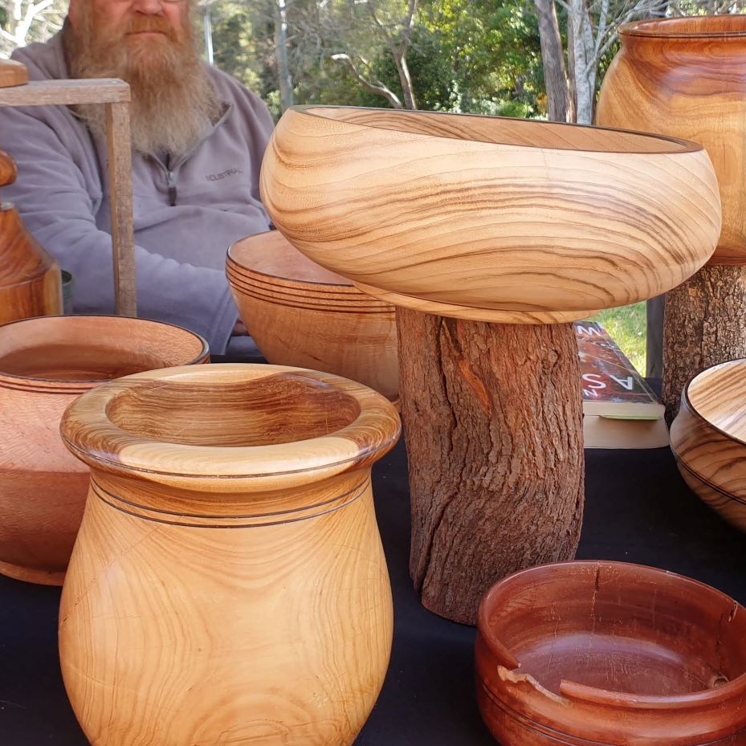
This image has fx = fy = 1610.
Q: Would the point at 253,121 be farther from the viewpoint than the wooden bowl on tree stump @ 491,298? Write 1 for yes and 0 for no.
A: 1
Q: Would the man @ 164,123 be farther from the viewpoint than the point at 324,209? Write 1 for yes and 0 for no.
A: 1
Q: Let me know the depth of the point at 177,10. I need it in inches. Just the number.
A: 101.6
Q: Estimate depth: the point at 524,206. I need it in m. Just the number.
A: 0.964
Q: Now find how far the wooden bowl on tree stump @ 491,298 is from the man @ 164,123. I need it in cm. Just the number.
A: 147.9
